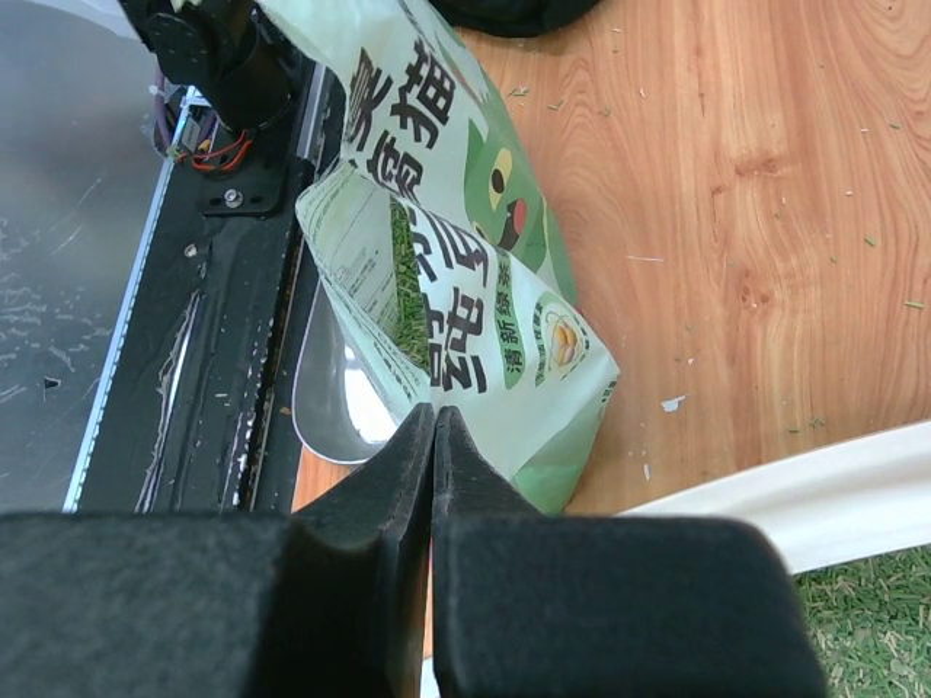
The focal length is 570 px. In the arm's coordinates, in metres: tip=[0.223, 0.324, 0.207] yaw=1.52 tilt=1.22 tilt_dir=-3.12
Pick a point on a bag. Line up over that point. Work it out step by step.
Bag: at (434, 163)
Going straight down, the gripper lands at: (505, 489)
Offset right in the picture ≈ -0.006 m
Offset up in the picture ≈ 0.092 m
Picture right, in the arm's axes = (cos(yaw), sin(yaw)) = (cos(1.52), sin(1.52)) = (0.051, 0.999)
Picture up, in the arm's axes = (-sin(yaw), cos(yaw)) = (-0.999, 0.051)
Move = offset right × picture right + offset up × picture up = -0.006 × (0.051, 0.999) + 0.092 × (-0.999, 0.051) = (-0.092, -0.001) m
Target = tip + move = (0.223, 0.324) + (-0.092, -0.001) = (0.131, 0.323) m
Distance to move = √((-0.092)² + (-0.001)²) = 0.092 m
Lined up already (within 0.02 m)? 0.092 ≥ 0.02, so no
